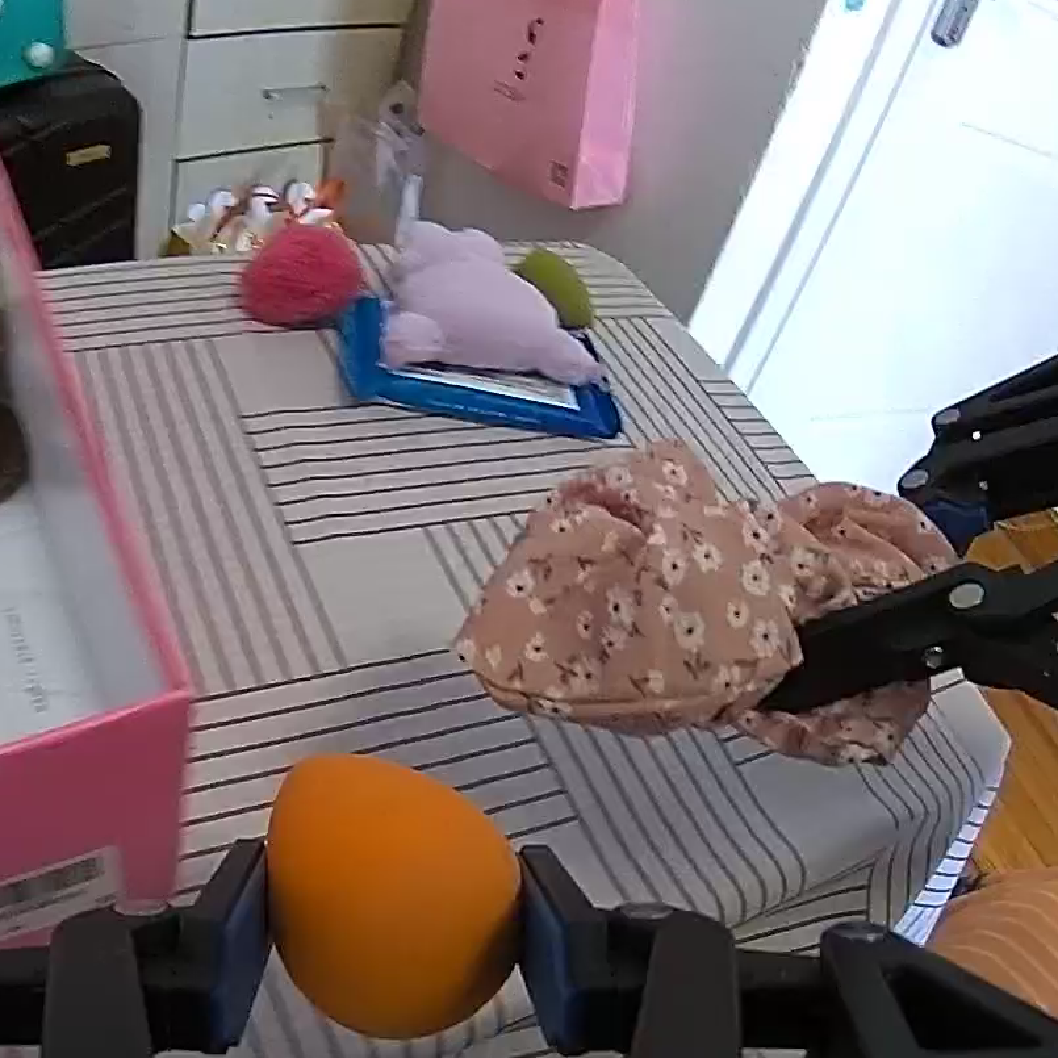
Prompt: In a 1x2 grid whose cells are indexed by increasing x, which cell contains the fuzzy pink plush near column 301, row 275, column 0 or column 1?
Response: Column 0

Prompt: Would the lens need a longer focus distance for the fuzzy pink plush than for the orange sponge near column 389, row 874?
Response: Yes

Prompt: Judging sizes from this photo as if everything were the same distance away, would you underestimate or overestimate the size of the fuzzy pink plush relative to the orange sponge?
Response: Underestimate

